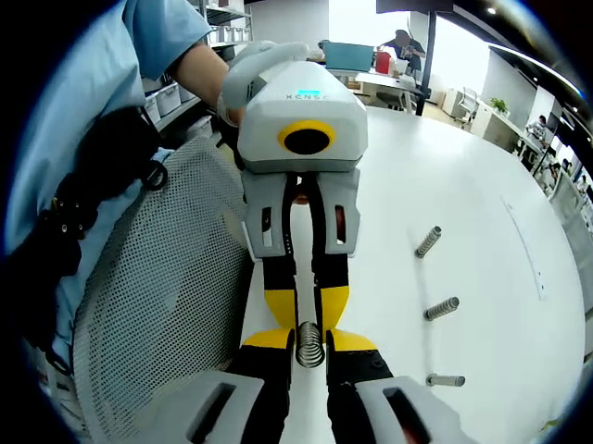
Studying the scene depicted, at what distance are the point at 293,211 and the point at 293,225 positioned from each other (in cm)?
2.7

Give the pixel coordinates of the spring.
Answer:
[309, 343]

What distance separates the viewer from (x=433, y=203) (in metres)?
0.306

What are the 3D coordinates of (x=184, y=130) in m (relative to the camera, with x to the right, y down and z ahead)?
(-1.177, -1.026, 1.470)

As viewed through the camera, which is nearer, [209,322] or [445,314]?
[445,314]

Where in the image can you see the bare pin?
[445,379]

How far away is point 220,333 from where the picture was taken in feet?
0.694

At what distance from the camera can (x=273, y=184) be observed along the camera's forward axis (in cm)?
13.3

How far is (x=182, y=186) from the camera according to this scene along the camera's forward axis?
0.650 ft

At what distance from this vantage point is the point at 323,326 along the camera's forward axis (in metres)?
0.128

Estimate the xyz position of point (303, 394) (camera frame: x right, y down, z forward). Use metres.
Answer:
(-0.001, 0.169, 0.158)

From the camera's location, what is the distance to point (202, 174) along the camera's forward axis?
22.0 centimetres

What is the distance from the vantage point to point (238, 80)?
72 millimetres

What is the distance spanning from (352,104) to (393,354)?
23.4 cm

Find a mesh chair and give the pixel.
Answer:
[157,277]

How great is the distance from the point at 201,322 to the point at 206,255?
0.084 m

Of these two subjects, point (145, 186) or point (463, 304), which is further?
point (463, 304)

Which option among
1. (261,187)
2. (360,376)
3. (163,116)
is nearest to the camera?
(360,376)

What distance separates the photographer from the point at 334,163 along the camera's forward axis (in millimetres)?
117

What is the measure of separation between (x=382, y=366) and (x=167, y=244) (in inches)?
8.80
